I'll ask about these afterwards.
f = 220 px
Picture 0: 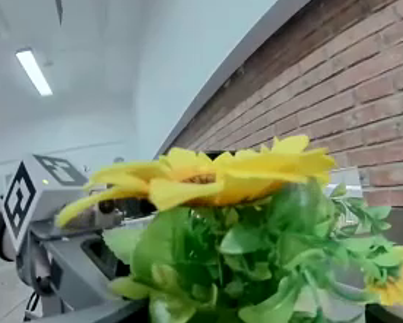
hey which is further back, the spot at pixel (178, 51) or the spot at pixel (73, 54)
spot at pixel (73, 54)
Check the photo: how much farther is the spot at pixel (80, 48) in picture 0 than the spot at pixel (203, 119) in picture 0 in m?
1.34
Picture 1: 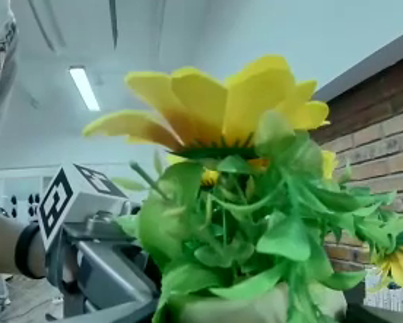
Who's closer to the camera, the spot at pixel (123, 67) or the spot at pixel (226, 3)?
spot at pixel (226, 3)
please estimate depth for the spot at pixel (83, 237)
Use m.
0.17
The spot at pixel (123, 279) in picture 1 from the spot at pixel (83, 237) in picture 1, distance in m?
0.07
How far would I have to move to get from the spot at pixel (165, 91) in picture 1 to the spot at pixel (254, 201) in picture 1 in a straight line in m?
0.05
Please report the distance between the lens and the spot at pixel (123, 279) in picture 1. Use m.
0.12
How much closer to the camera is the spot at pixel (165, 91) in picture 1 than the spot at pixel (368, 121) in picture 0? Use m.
0.42
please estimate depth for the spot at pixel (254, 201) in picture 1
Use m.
0.07
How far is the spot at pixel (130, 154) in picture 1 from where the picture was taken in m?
4.32
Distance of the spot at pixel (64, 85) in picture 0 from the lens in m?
3.51
